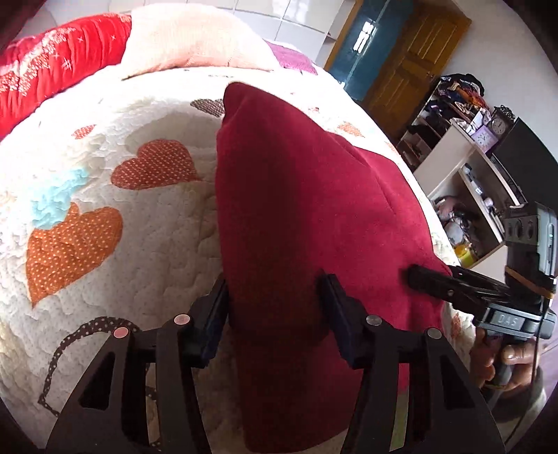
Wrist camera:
### Measure the quilted bed near (105, 196) to the point at (354, 85), straight line. Use m. Roughly is fine. Reply in plain English.
That's roughly 3.44 m.

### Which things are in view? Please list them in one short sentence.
The view includes a dark red cloth item, a bed with a heart-patterned cover, pillows, a cluttered shelf, a brown door, black gripper fingers and part of a hand holding a device.

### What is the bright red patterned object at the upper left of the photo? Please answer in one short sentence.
It is a pillow.

### Estimate the distance from the camera to the dark red fleece garment near (300, 196). Use m. Roughly is fine. Reply in plain English.
The depth is 0.13 m.

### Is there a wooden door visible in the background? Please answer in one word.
Yes

### What's the range from the camera to the quilted bed near (105, 196), in m? Roughly is fine. Reply in plain English.
The camera is 0.15 m from the quilted bed near (105, 196).

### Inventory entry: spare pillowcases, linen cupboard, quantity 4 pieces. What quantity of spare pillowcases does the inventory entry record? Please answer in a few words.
4 pieces

### Could you estimate how far the point at (284, 55) is from the camera, in m? Roughly is fine. Reply in plain English.
0.62 m.

